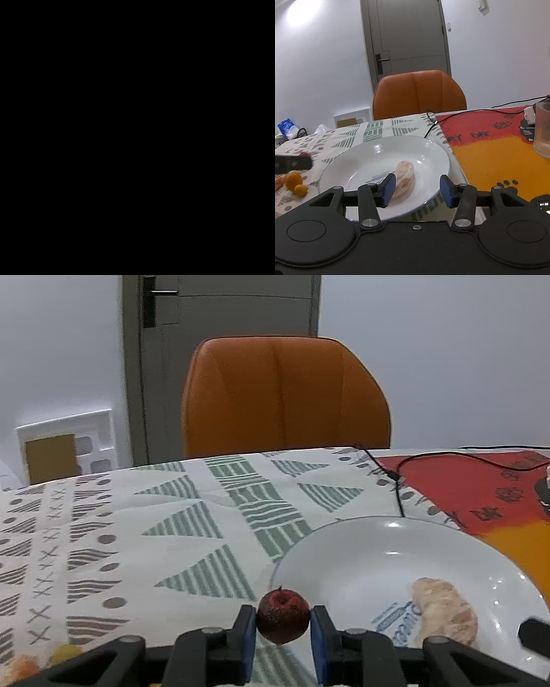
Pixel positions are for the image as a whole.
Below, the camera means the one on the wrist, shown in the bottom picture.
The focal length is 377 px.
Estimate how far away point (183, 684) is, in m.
0.073
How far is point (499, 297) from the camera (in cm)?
69.9
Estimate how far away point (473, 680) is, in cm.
7.9
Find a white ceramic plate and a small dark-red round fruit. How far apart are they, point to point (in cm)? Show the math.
White ceramic plate: pixel (390, 562), depth ≈ 30.6 cm
Small dark-red round fruit: pixel (283, 615), depth ≈ 14.3 cm
Gap across the image ≈ 8.9 cm
Depth gap = 30.6 - 14.3 = 16.3 cm
Distance = √(gap across the image² + depth gap²) = √(8.9² + 16.3²) = 18.6 cm
